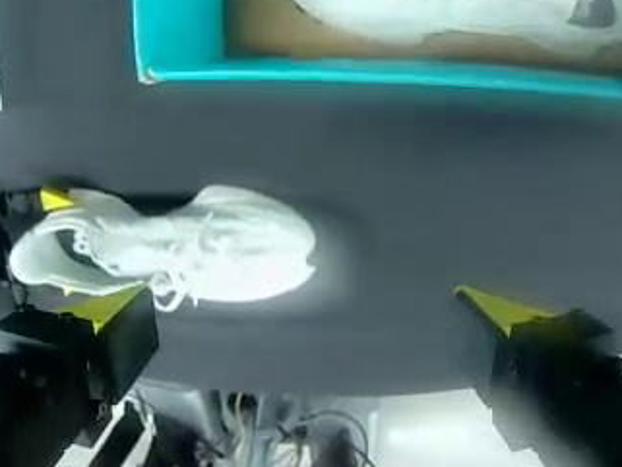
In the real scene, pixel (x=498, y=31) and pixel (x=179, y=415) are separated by 1405 mm, point to point.
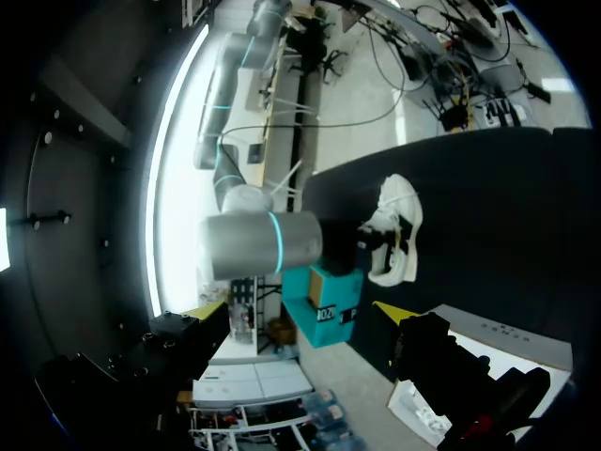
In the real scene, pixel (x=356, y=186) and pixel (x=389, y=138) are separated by 1161 mm, point to point.
